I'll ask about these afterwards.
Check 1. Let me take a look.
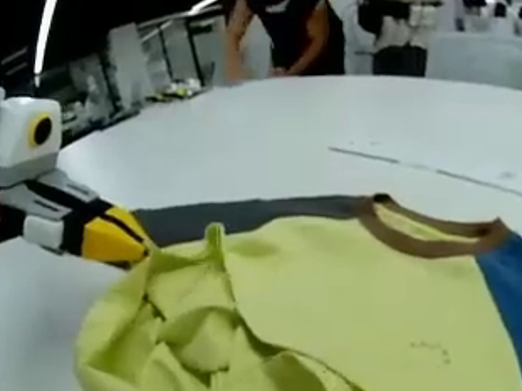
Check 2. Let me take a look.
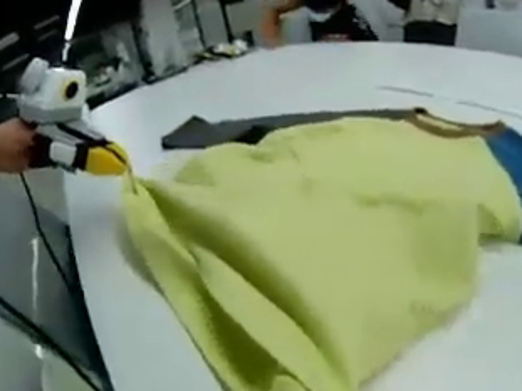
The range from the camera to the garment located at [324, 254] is 20.6 centimeters.
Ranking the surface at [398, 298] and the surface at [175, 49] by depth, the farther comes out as the surface at [175, 49].
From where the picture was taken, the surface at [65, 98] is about 37.7 centimeters away.
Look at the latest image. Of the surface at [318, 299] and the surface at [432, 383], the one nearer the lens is the surface at [432, 383].
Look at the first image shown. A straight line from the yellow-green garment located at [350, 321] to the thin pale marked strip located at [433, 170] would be 25.9 centimeters long.
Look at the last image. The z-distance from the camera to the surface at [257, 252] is 21.1 centimeters.
